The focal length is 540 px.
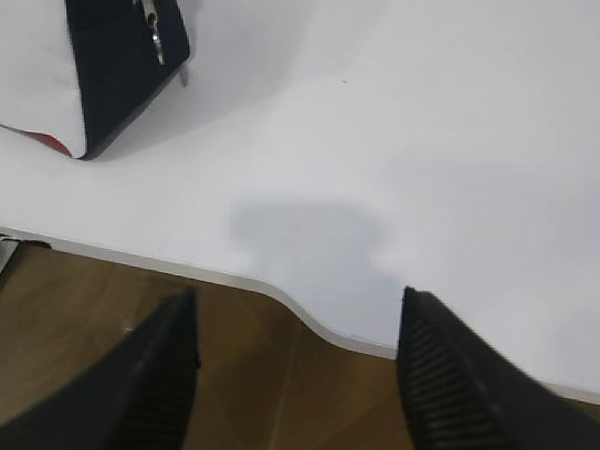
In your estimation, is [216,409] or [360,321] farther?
[216,409]

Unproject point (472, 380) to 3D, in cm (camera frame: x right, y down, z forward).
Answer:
(2.6, 2.4, 8.3)

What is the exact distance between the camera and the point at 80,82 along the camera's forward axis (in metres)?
0.334

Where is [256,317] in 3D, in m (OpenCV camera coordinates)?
(-0.101, 0.218, 1.280)

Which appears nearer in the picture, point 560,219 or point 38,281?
point 560,219

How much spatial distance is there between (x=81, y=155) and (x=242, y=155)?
0.110 m

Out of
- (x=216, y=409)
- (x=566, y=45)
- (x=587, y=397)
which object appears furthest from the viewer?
(x=216, y=409)

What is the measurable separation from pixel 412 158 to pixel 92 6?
236 millimetres

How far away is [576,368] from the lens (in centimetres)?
32.2

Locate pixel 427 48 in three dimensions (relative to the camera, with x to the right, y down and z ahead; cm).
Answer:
(11.2, -15.6, 47.7)

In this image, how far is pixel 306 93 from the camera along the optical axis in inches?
17.22

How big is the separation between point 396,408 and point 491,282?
3.010 feet

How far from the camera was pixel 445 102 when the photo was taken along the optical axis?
43.9cm

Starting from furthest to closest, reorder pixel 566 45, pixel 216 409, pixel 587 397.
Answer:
pixel 216 409, pixel 566 45, pixel 587 397

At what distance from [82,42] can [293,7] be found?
240mm

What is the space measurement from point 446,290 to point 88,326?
1.043 m

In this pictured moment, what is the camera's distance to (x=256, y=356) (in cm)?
123.0

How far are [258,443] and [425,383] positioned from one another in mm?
1115

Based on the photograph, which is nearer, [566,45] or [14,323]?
[566,45]

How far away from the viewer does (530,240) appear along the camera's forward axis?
0.370m

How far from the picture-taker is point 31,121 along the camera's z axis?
1.188 ft

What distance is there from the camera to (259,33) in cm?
47.7

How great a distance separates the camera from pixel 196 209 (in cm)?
36.8
